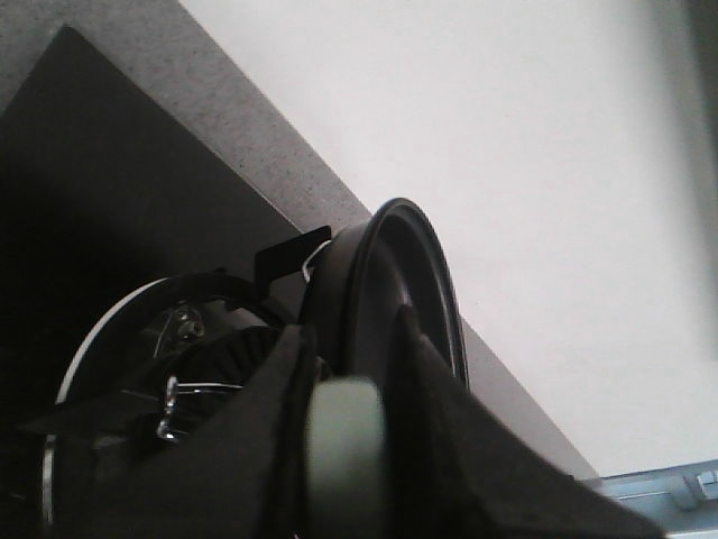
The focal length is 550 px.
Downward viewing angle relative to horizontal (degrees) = 25 degrees
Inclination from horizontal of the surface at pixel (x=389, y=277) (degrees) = 18 degrees
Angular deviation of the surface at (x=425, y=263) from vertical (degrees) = 47 degrees
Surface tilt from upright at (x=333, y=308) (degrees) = 2 degrees
